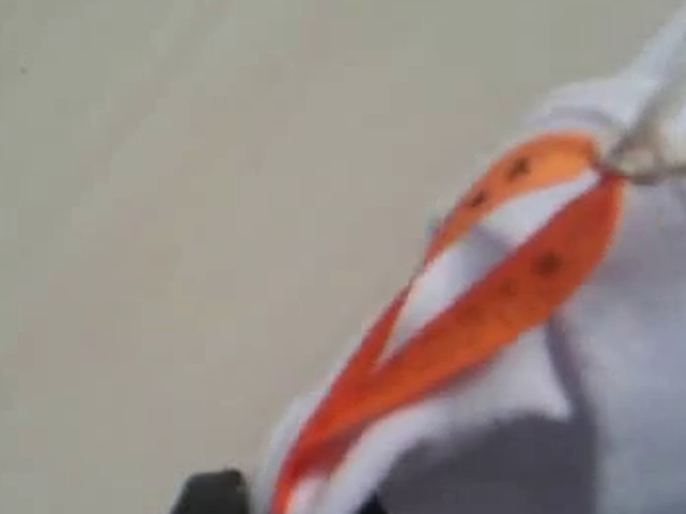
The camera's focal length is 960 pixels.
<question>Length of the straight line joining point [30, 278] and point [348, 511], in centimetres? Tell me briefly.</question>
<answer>In the real scene, point [30, 278] and point [348, 511] are separated by 24.0cm, point to point.</answer>
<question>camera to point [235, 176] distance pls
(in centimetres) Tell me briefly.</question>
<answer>Point [235, 176] has a depth from the camera of 28.6cm.</answer>
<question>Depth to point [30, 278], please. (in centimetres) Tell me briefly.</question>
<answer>Point [30, 278] appears at a camera distance of 31.7cm.</answer>
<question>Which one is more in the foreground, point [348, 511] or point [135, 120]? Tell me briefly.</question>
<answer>Between point [135, 120] and point [348, 511], the nearer to the camera turns out to be point [348, 511].</answer>
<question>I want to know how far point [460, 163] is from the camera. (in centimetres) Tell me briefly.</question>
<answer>Point [460, 163] is at a depth of 25.3cm.</answer>
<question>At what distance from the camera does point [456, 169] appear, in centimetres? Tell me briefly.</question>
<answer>Measured from the camera, point [456, 169] is 25.4cm away.</answer>
